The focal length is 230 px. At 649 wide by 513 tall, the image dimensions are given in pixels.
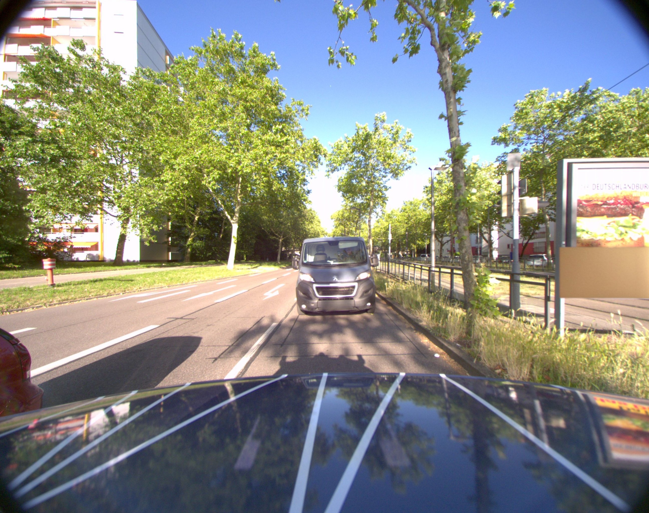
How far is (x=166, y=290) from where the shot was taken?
1262 centimetres

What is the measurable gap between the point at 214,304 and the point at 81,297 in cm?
581

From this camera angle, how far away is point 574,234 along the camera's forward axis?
319 centimetres

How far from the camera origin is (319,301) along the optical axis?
5380 mm

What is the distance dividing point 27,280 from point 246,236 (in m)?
33.2

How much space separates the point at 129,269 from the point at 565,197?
2532cm

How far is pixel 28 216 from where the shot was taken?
14.3m

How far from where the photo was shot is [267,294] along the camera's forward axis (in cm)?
1053

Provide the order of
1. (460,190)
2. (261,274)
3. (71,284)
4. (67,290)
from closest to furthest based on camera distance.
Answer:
(460,190), (67,290), (71,284), (261,274)

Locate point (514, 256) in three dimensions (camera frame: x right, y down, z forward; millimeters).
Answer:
(4589, -60, 5542)

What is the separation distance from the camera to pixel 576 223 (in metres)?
3.13

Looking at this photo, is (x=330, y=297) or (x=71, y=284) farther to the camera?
(x=71, y=284)

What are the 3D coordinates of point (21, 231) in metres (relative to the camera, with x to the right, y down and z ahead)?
(-18.61, -1.68, 13.94)

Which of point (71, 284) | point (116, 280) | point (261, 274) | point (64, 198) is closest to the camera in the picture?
point (71, 284)

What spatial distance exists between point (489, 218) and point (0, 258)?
4264 centimetres

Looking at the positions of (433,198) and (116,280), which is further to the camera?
(116,280)

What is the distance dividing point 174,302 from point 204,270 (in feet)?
38.5

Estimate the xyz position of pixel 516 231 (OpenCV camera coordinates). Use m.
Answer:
(4.58, -0.67, 5.47)

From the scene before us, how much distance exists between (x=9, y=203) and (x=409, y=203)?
146ft

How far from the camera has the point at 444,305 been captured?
6.52 metres

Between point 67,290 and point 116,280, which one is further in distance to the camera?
point 116,280

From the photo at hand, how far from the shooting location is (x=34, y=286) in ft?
35.0

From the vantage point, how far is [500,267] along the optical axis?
752 inches
